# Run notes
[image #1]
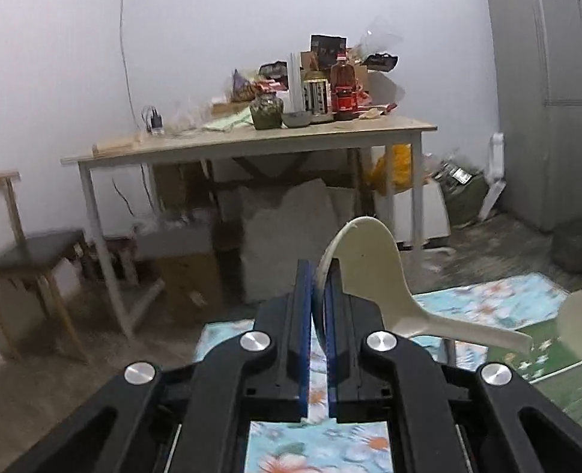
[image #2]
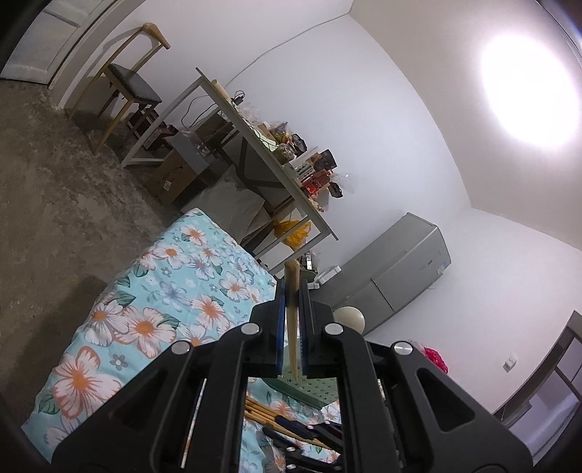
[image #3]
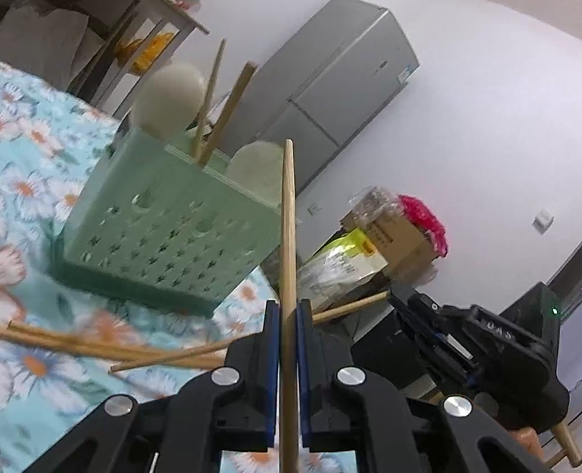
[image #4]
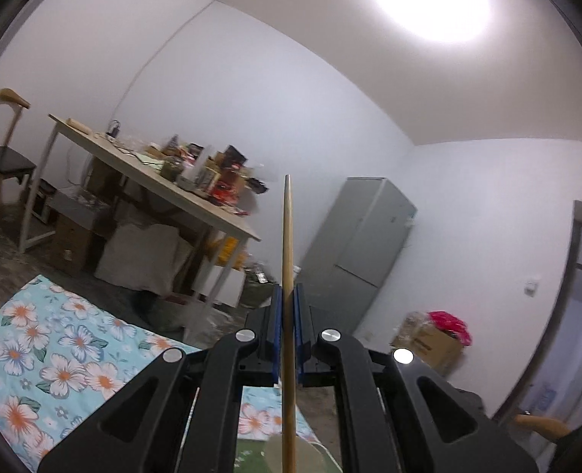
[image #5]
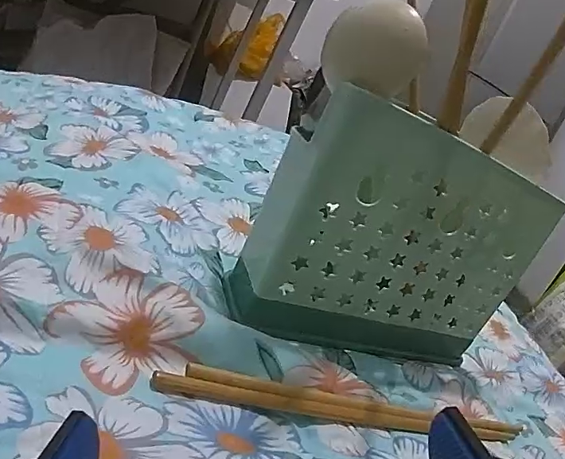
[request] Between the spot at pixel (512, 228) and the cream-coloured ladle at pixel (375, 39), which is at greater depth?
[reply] The spot at pixel (512, 228).
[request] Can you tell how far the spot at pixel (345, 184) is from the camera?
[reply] About 237 millimeters.
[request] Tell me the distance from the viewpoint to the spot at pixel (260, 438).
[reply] About 194 millimeters.
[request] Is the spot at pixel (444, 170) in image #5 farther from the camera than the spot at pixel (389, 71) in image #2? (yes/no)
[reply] No.
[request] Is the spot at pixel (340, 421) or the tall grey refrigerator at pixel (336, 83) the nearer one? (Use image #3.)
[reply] The spot at pixel (340, 421).
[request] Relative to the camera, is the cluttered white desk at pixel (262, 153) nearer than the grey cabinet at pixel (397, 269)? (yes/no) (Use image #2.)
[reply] Yes.
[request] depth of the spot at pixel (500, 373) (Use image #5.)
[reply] About 340 millimeters.
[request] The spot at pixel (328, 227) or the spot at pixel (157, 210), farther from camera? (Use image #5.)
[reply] The spot at pixel (157, 210).
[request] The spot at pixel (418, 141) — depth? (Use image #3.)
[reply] About 2184 millimeters.
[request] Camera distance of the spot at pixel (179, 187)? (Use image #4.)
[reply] About 1075 millimeters.
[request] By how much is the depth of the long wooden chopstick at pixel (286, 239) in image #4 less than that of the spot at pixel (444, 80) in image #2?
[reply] 1430 millimeters.
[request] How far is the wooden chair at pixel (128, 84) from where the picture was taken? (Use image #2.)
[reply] About 713 millimeters.
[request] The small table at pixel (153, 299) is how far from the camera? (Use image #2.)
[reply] About 232 millimeters.
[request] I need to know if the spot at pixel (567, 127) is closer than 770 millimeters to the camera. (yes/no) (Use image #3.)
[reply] No.
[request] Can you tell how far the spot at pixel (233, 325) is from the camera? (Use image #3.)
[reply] About 366 millimeters.
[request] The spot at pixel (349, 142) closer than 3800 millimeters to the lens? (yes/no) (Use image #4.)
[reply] Yes.
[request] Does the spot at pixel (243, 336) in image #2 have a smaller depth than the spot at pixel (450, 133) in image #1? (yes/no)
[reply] Yes.
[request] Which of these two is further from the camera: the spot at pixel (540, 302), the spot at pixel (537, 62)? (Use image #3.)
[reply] The spot at pixel (537, 62).
